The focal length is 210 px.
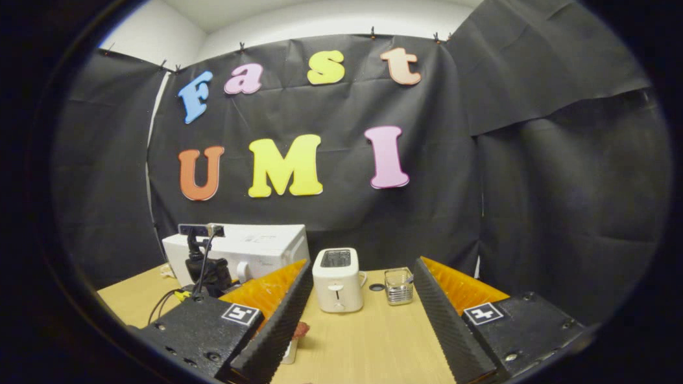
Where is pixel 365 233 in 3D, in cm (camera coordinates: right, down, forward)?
(10.1, 20.4, 87.3)

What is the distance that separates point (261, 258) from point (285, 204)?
0.488 meters

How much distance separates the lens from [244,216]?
907 mm

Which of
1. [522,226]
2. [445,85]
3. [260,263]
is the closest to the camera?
[260,263]

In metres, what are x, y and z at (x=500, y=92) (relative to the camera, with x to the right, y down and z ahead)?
(0.605, -0.428, 0.530)

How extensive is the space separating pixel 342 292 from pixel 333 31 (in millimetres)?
1523

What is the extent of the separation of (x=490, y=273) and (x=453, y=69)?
1.156 metres

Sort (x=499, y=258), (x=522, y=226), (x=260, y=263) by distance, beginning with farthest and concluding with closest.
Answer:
(x=499, y=258)
(x=522, y=226)
(x=260, y=263)

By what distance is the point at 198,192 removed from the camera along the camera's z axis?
87.4cm

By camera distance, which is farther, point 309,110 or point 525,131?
point 309,110

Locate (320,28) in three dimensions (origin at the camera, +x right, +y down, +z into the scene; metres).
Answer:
(-0.172, -1.223, 0.955)

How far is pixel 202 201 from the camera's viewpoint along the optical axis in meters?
0.872

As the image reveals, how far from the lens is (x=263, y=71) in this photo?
3.017ft

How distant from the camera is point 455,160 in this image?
2.626 feet

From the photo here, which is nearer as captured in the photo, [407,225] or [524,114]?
[524,114]

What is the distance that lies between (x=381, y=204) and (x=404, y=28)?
1264 mm

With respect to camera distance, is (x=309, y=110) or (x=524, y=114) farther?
(x=309, y=110)

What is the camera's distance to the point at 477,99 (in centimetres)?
67.6

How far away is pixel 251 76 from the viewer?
0.904 m

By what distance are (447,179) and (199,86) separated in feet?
4.705

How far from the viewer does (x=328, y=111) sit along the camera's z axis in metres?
0.905

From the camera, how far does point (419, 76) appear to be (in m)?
0.832

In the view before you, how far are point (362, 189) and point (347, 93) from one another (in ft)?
1.735
